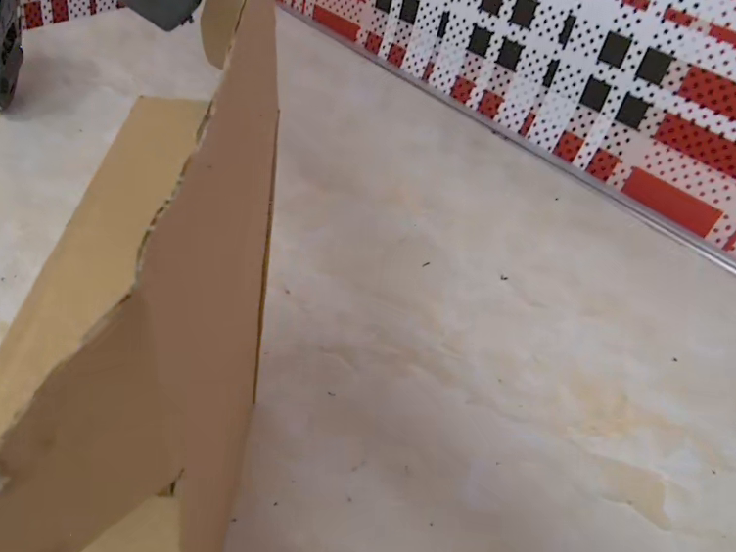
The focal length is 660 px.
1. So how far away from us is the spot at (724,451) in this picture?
approximately 38.1 cm
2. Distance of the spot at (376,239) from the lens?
approximately 45.3 cm
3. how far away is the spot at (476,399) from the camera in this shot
approximately 36.8 cm
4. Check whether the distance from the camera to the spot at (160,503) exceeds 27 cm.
no
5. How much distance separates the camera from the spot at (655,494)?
approximately 35.1 cm
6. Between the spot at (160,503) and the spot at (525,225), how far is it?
approximately 39.7 cm
